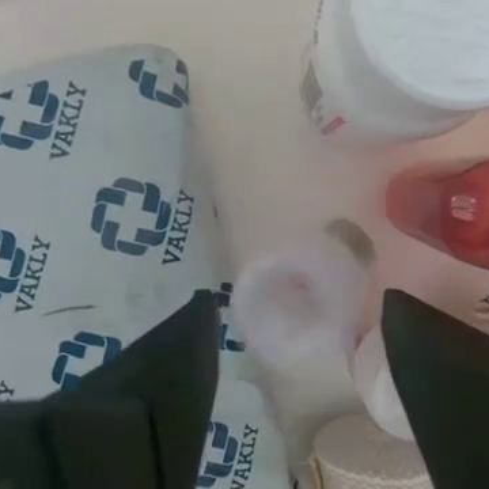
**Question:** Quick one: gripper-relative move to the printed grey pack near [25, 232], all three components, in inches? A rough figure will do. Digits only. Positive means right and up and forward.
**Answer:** (-3, 0, 1)

